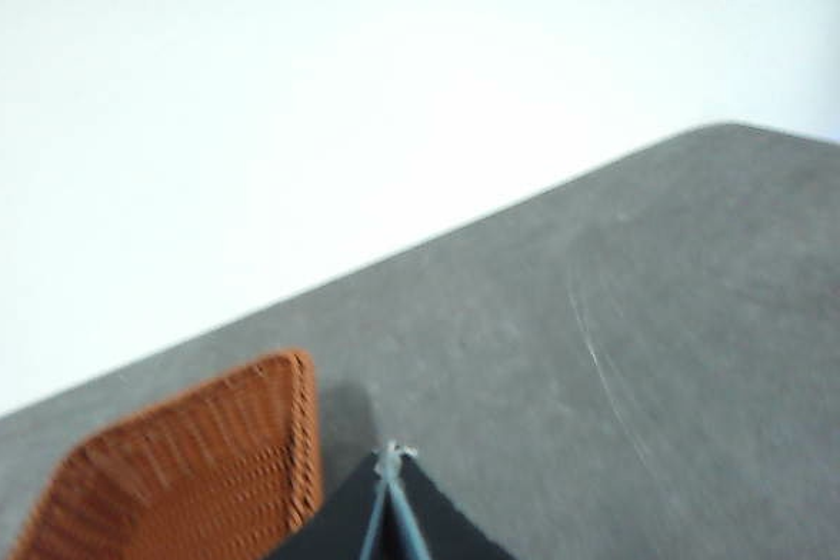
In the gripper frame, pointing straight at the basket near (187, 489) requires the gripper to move down.
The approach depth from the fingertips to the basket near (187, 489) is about 29.3cm.
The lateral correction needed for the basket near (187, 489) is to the left.
